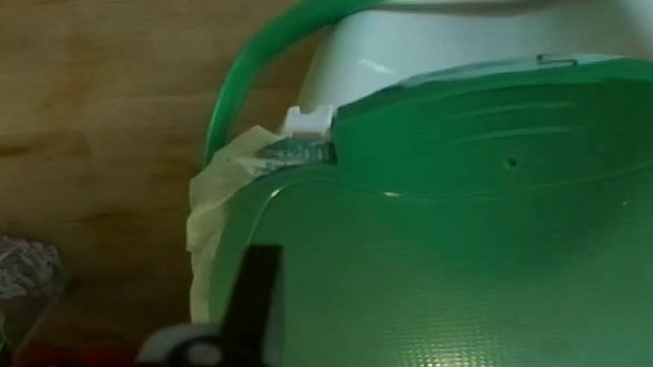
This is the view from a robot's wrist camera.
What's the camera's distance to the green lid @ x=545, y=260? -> The estimated depth of the green lid @ x=545, y=260 from the camera is 29.0cm.
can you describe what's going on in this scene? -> a white container with a green plastic lid and a green handle sits on a wooden surface, with a pale, crinkled bag liner poking out at the lid's left edge. there's a dark gripper part at the bottom, and something clear and crinkly at the lower left with a bit of red near the bottom edge.
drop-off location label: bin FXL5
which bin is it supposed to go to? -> it should go to bin FXL5.
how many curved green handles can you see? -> there's one curved green handle.
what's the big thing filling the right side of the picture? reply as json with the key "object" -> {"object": "green plastic lid on a white container"}
